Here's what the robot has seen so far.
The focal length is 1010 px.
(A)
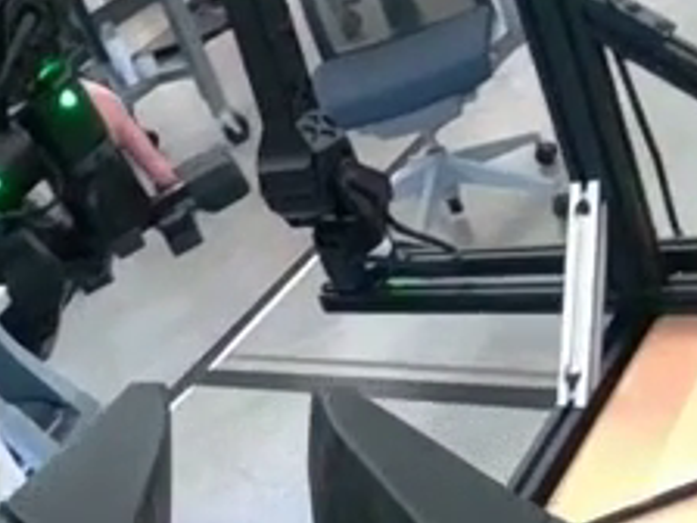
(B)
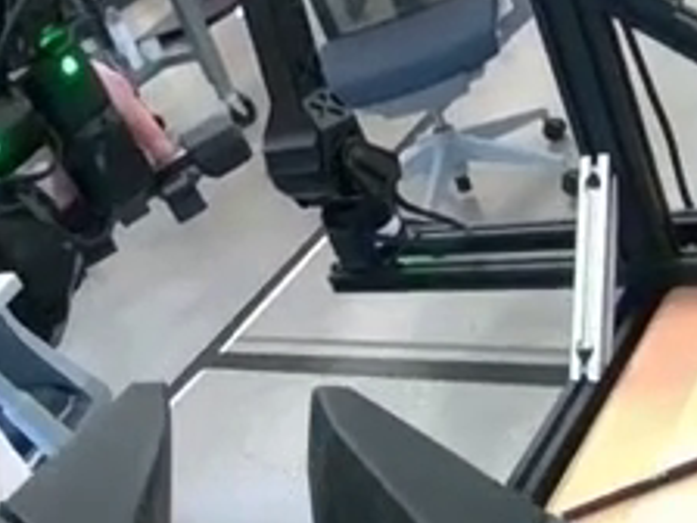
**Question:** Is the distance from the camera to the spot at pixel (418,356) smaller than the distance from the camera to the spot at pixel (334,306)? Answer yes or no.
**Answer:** yes

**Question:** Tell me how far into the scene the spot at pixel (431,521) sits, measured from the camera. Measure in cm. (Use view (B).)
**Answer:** approx. 8 centimetres

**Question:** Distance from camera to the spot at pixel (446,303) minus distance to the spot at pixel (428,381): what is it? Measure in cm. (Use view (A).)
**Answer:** approx. -148 centimetres

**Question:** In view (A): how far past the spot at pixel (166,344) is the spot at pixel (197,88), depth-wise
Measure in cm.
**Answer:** approx. 162 centimetres

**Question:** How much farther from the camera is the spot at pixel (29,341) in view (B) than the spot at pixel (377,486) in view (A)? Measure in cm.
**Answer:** 144 centimetres

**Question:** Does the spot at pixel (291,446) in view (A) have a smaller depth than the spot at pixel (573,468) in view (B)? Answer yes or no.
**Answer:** no

